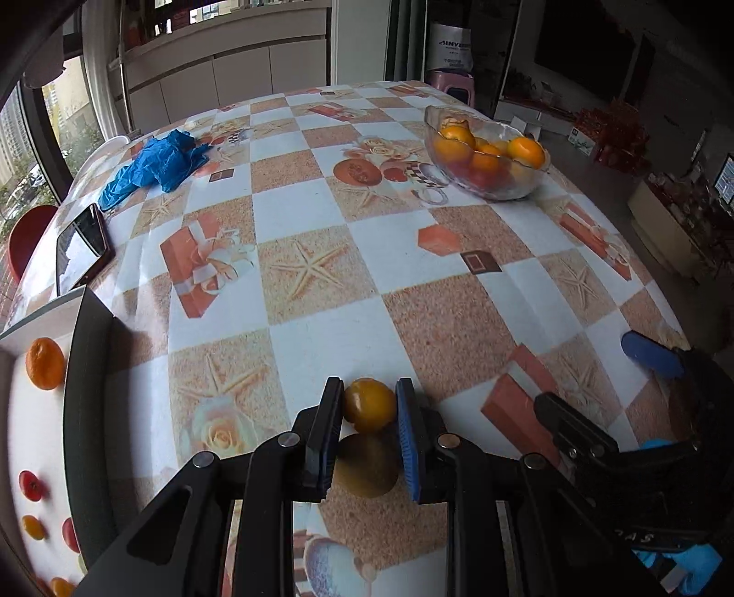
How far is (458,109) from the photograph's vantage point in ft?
1.17

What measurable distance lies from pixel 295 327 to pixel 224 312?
45 millimetres

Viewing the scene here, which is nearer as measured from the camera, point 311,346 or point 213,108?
point 311,346

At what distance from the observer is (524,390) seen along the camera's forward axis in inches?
5.22

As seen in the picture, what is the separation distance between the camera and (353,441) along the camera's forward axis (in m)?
0.10

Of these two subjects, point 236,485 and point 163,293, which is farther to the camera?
point 163,293

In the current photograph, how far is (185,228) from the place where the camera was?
0.18 m

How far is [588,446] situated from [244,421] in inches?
6.12

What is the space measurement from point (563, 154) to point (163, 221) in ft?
9.10

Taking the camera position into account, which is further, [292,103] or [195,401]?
[292,103]

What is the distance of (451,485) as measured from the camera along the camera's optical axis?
62mm

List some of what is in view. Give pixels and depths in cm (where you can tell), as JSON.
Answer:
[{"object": "tray", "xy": [32, 436]}, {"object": "small yellow-orange fruit", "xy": [369, 404], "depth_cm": 10.4}, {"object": "table", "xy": [321, 221], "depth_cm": 19.1}]

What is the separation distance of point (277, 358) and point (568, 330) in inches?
7.04

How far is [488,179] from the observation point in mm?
194

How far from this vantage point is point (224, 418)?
4.60 inches

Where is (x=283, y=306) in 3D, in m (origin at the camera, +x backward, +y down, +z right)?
(-0.152, -0.005, -0.048)

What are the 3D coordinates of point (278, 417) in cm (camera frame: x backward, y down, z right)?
(-12.0, 4.8, -4.3)

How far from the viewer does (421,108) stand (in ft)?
1.18
